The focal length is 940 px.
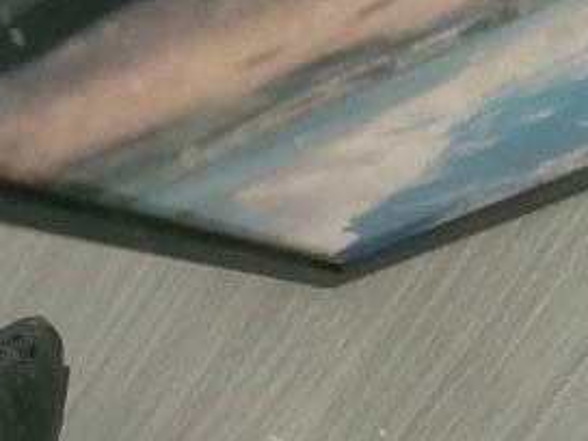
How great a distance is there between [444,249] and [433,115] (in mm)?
184

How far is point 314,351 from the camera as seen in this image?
0.547 m

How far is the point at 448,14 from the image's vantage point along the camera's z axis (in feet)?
0.886

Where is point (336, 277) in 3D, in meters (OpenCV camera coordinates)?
(0.025, 0.033, 0.528)

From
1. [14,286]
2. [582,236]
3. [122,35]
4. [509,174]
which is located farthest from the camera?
[14,286]

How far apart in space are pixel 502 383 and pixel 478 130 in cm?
17.7

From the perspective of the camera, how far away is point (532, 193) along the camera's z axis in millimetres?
479

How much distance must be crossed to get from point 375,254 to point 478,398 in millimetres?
97

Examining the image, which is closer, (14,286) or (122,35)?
(122,35)

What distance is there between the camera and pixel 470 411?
50.0 cm

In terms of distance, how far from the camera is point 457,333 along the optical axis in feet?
1.668

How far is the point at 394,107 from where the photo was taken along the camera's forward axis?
12.87 inches

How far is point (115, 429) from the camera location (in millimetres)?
604

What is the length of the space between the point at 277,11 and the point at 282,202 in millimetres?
157

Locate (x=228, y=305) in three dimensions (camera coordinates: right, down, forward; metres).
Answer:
(-0.039, 0.053, 0.577)

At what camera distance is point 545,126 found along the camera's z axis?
15.33 inches

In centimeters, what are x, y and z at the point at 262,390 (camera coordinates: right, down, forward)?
(-1.7, 10.1, 56.0)

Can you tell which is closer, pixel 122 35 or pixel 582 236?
pixel 122 35

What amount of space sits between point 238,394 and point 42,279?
0.171 m

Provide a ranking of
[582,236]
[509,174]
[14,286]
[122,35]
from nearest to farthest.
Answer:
[122,35] < [509,174] < [582,236] < [14,286]

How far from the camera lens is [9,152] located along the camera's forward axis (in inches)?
11.23

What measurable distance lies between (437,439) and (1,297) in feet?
1.072
